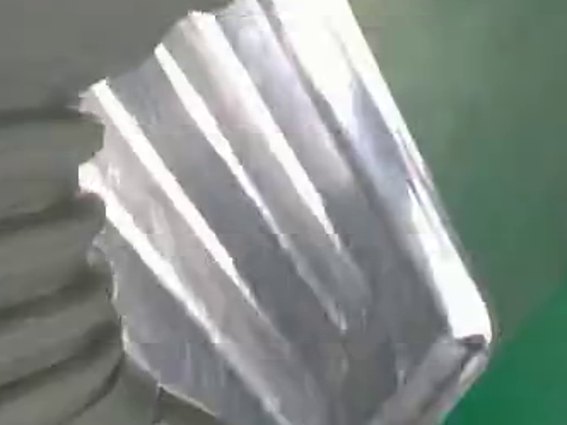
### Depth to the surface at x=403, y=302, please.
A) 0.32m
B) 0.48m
A)

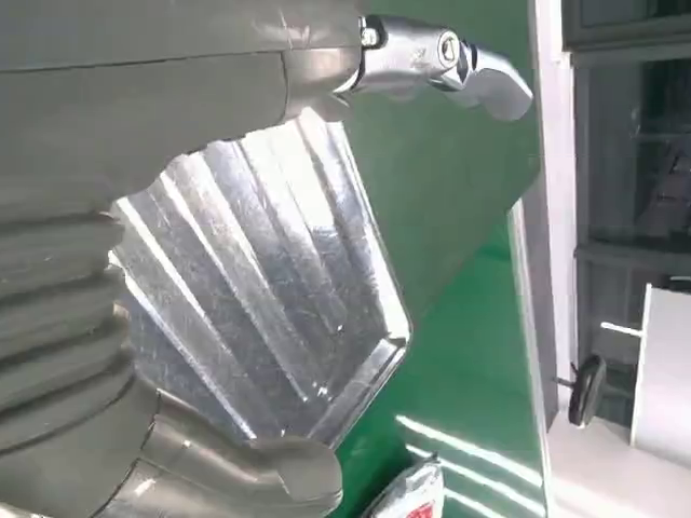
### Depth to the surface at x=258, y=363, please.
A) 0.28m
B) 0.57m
A)

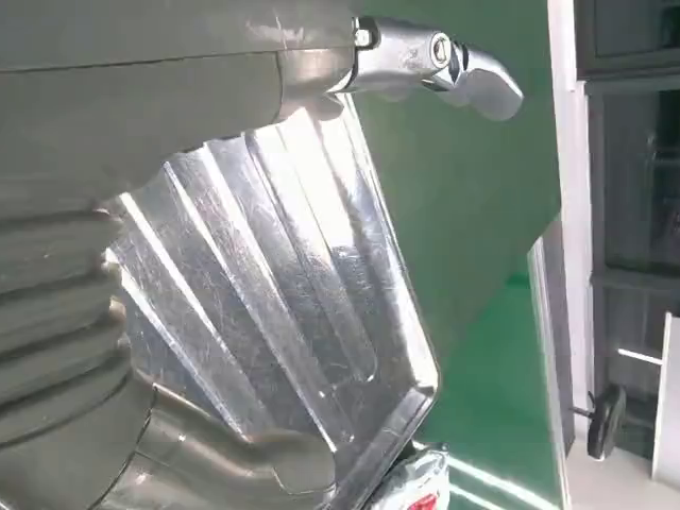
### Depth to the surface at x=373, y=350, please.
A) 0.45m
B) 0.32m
B)

